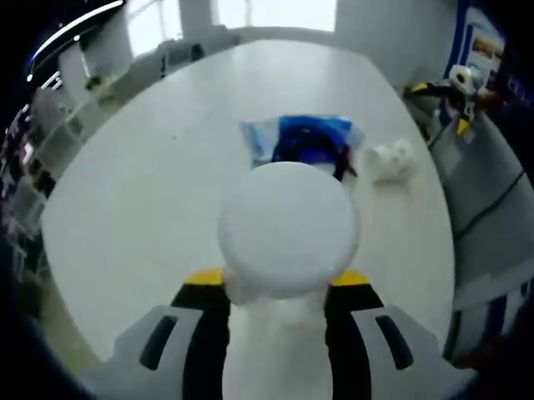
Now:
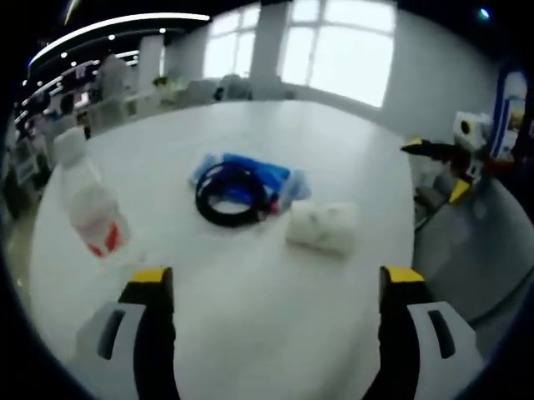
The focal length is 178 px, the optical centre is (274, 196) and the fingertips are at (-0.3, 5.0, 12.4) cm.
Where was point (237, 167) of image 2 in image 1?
[299, 128]
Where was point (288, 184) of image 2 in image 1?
[351, 133]
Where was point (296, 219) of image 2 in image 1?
[385, 164]
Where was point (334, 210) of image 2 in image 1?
[401, 148]
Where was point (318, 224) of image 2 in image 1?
[399, 162]
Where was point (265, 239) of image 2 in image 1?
[358, 187]
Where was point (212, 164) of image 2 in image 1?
[263, 133]
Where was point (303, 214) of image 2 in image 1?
[388, 158]
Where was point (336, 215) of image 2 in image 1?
[404, 152]
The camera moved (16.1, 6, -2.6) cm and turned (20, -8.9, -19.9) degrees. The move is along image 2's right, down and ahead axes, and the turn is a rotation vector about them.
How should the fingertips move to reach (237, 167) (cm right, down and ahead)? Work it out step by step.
In image 1: (299, 128)
Lens distortion: small
With the camera's turn undone = (299, 128) rotated by (-20, 8.9, 19.9) degrees = (336, 208)
Parallax in x = 336 - 237 = 99 px
Pixels from centre = 336 - 274 = 62 px
Depth = (focal length · move right - pixels from centre · move ahead) / parallax = (178 · 16.1 - 62 · (-2.6)) / 99 = (2865.8 - (-161.2)) / 99 = 3027 / 99 = 30.6 cm
Right of the camera ≈ -6.5 cm
Down from the camera ≈ -5.1 cm
Offset = (right, down, depth) - fingertips = (-6.5, -5.1, 30.6) - (-0.3, 5.0, 12.4) = (-6.2, -10.1, 18.2) cm
Between the fingers? no
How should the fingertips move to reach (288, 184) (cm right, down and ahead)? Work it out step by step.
In image 1: (351, 133)
Lens distortion: too large to triangulate
Depth by eye ≈ 29.0 cm
Right of the camera = (x - centre x) · depth / focal length = (288 - 274) · 29.0 / 178 = 2.3 cm
Down from the camera = (y - centre y) · depth / focal length = (184 - 196) · 29.0 / 178 = -2.0 cm
Offset = (right, down, depth) - fingertips = (2.3, -2.0, 29.0) - (-0.3, 5.0, 12.4) = (2.6, -7.0, 16.6) cm
Between the fingers? no
